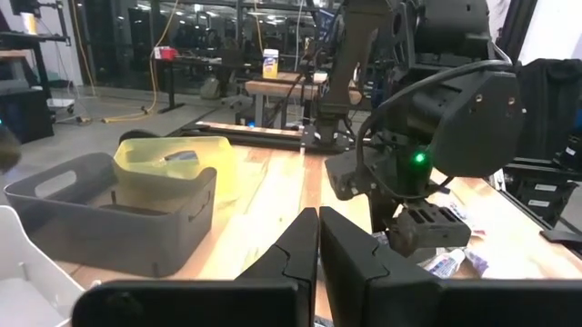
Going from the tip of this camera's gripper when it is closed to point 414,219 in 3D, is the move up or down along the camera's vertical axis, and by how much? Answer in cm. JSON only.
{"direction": "down", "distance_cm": 2.8}

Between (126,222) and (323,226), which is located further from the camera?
(126,222)

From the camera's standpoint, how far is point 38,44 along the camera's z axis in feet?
11.136

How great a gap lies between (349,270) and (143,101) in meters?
4.870

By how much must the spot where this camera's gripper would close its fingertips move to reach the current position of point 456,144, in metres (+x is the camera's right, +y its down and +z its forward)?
(0.106, -0.035, 0.098)

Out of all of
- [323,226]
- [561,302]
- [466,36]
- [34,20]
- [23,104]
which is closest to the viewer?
[561,302]

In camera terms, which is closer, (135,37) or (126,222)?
(126,222)

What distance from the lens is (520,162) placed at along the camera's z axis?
0.716m

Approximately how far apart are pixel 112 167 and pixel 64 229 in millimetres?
147

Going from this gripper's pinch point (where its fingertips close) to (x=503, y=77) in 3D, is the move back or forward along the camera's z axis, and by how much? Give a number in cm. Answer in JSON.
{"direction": "forward", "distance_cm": 8.7}

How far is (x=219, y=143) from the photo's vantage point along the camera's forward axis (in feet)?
1.897

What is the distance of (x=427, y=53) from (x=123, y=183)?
1.415ft

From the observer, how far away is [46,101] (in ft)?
10.400

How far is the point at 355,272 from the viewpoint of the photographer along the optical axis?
66mm

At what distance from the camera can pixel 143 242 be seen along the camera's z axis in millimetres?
301

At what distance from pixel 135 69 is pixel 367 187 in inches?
189.44

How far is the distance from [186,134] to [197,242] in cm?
45.3

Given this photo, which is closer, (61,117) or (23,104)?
(23,104)

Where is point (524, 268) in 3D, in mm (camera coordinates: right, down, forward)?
(302, 133, 380)

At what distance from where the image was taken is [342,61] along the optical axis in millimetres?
572

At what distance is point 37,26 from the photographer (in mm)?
3405

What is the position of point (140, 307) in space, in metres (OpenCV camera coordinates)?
(-0.018, 0.017, 0.035)

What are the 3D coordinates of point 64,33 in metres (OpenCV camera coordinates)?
(-2.790, -1.630, 3.550)

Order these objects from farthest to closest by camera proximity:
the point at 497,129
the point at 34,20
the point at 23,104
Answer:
the point at 34,20
the point at 23,104
the point at 497,129

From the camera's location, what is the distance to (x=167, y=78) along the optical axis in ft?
13.994

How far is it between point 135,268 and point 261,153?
16.88 inches

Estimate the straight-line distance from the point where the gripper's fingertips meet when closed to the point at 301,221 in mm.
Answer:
18
